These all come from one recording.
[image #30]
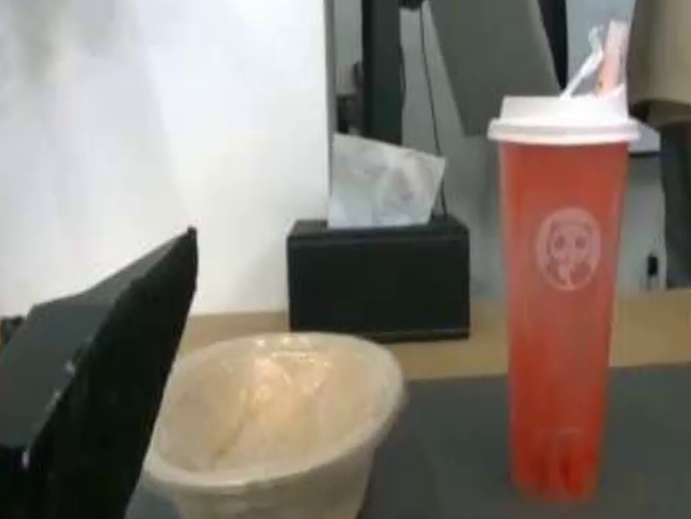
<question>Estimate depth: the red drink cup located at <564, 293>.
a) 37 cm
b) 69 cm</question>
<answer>a) 37 cm</answer>
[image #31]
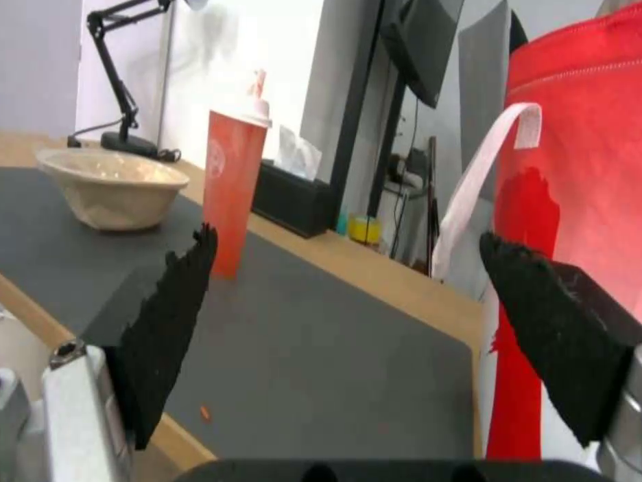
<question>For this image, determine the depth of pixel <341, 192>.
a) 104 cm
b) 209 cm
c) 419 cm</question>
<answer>a) 104 cm</answer>
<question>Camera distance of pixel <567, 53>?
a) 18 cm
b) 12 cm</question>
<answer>a) 18 cm</answer>
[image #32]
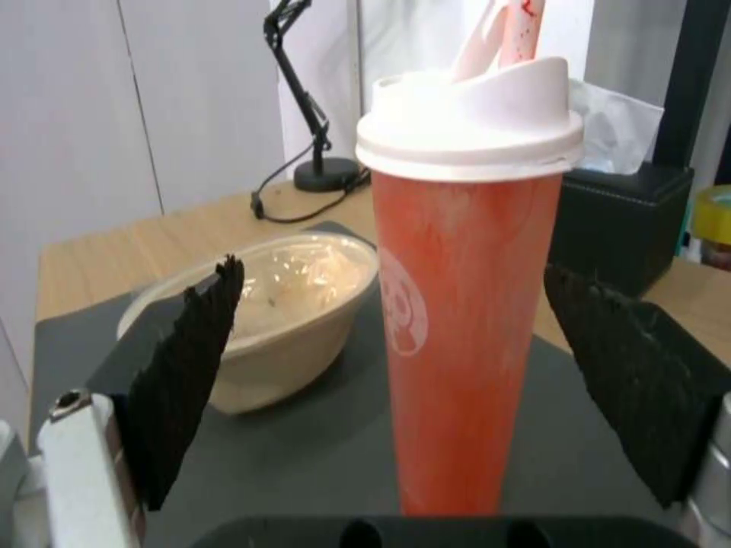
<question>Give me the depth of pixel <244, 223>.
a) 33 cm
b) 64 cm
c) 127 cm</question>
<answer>b) 64 cm</answer>
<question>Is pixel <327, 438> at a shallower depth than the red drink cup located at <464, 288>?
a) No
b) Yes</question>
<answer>a) No</answer>
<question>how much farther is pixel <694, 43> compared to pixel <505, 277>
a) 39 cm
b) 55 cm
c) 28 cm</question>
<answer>a) 39 cm</answer>
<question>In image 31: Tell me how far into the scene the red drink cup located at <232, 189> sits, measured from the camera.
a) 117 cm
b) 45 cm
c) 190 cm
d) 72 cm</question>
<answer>b) 45 cm</answer>
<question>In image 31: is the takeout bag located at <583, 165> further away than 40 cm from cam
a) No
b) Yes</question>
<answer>a) No</answer>
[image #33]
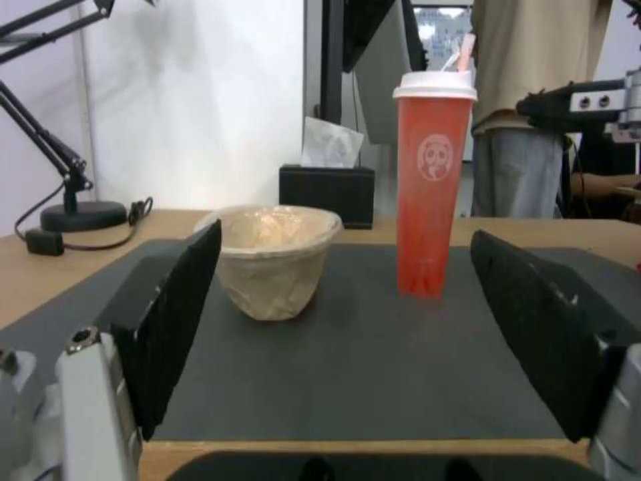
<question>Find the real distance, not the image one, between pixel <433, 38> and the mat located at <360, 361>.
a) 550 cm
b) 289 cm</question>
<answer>b) 289 cm</answer>
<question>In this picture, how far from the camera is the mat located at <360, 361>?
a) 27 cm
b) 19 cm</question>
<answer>a) 27 cm</answer>
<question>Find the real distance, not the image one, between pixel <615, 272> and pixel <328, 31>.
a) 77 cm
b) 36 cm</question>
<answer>a) 77 cm</answer>
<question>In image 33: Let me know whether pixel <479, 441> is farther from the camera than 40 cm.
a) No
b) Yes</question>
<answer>a) No</answer>
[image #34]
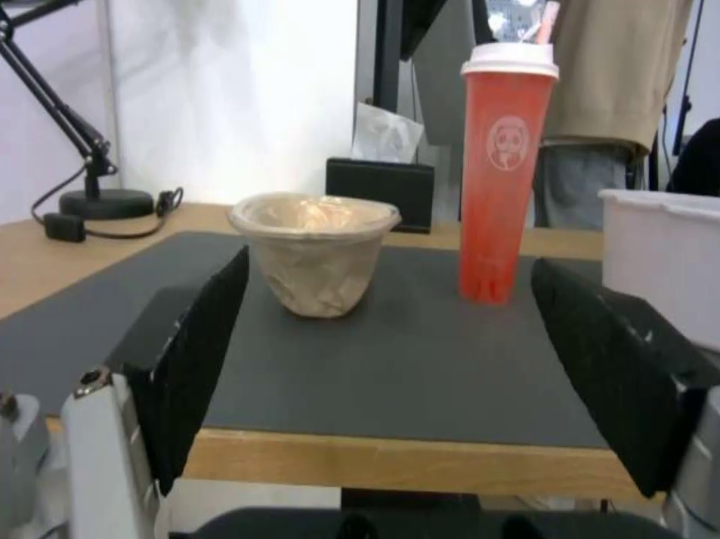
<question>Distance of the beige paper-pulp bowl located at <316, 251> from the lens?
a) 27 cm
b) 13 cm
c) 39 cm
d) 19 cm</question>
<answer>a) 27 cm</answer>
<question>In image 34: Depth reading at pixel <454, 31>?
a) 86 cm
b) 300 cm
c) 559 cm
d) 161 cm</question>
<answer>d) 161 cm</answer>
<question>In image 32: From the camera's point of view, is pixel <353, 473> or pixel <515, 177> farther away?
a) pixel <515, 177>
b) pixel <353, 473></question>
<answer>b) pixel <353, 473></answer>
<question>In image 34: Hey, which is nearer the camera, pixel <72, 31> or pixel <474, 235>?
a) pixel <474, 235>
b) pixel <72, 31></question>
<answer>a) pixel <474, 235></answer>
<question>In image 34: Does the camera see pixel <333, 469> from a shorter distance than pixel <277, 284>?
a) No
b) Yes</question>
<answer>b) Yes</answer>
